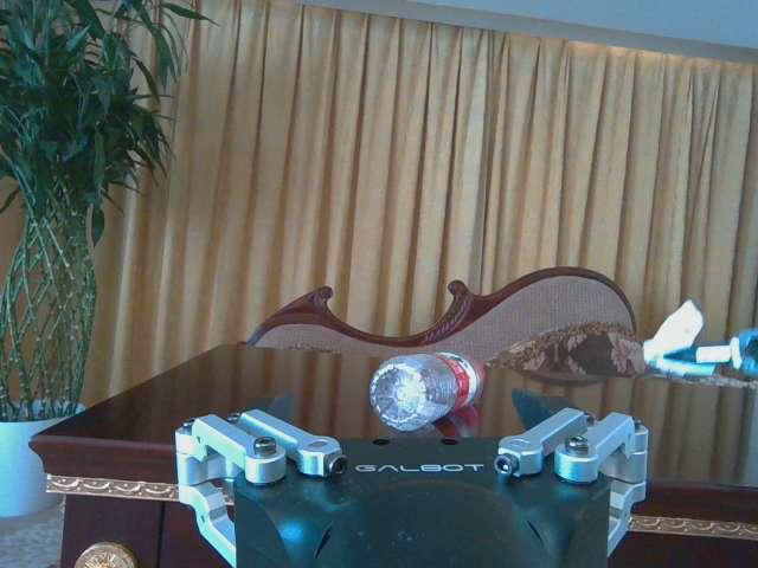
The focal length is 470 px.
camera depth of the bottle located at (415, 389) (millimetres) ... 398
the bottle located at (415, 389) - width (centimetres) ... 6.1
